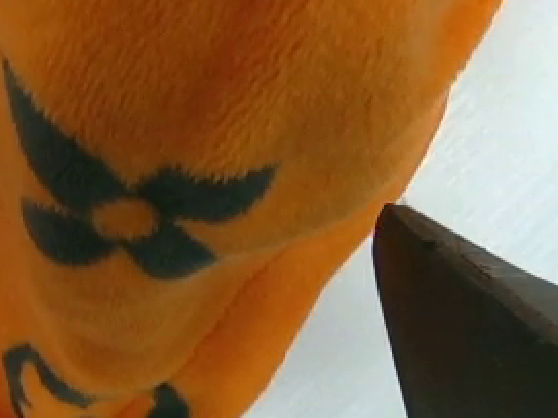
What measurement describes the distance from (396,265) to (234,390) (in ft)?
0.31

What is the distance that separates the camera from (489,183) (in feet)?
0.81

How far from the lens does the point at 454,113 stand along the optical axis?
23.8 centimetres

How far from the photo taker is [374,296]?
250 mm

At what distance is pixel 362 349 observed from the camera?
255 millimetres

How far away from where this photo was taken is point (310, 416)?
259 millimetres

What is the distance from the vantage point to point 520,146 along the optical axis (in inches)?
9.71

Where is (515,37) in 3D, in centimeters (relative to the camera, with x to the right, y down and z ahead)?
(6.8, -5.0, 23.6)

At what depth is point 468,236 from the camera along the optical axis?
0.823ft

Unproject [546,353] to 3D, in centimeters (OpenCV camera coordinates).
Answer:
(2.9, 1.6, 9.4)

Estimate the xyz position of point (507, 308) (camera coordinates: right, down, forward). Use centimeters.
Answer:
(2.8, 1.2, 10.4)

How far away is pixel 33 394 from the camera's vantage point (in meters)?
0.20

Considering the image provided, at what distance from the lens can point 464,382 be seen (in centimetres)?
11.8

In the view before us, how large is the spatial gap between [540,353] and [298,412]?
171 millimetres
